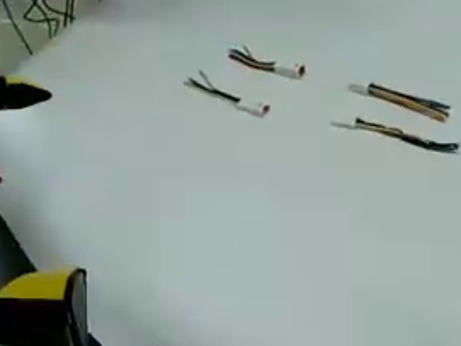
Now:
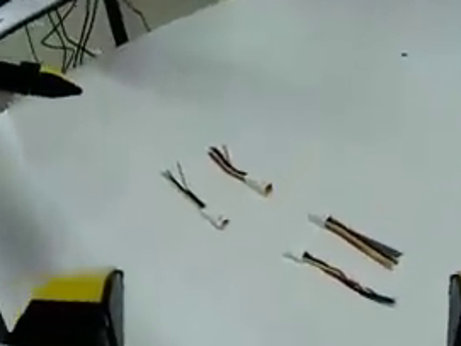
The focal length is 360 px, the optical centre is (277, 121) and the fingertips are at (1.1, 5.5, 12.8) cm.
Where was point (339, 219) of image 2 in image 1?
[381, 85]
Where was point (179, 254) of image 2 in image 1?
[224, 147]
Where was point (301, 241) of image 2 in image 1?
[348, 109]
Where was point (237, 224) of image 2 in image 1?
[277, 108]
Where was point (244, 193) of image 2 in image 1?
[276, 81]
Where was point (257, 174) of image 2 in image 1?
[287, 61]
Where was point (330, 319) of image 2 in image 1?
[400, 174]
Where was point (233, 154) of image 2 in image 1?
[255, 51]
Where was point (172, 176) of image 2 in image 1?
[196, 82]
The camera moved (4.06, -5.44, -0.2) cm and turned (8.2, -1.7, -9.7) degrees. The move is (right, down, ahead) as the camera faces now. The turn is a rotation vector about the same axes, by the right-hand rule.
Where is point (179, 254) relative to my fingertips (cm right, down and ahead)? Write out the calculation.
In image 1: (224, 147)
Lens distortion: too large to triangulate
Depth by eye ≈ 26.8 cm
Right of the camera ≈ -7.9 cm
Down from the camera ≈ 10.7 cm
From the fingertips = (right, down, depth) - fingertips = (-7.9, 10.7, 26.8) - (1.1, 5.5, 12.8) = (-9.0, 5.2, 14.0) cm
Between the fingers? no
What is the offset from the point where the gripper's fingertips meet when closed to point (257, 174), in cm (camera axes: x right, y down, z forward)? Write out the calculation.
In image 1: (287, 61)
Lens distortion: small
With the camera's turn undone = (287, 61) rotated by (-8.2, 1.7, 9.7) degrees = (303, 116)
Disparity in y = 116 - 174 = -58 px
Pixels from centre = 116 - 121 = -5 px
Depth = (focal length · move down - pixels from centre · move ahead) / disparity = (360 · (-5.44) - (-5) · (-0.2)) / (-58) = (-1958.4 - 1) / (-58) = -1959.4 / (-58) = 33.8 cm
Right of the camera = (x - centre x) · depth / focal length = (257 - 277) · 33.8 / 360 = -1.9 cm
Down from the camera = (y - centre y) · depth / focal length = (174 - 121) · 33.8 / 360 = 5.0 cm
From the fingertips = (right, down, depth) - fingertips = (-1.9, 5.0, 33.8) - (1.1, 5.5, 12.8) = (-3.0, -0.5, 21.0) cm
Between the fingers? no
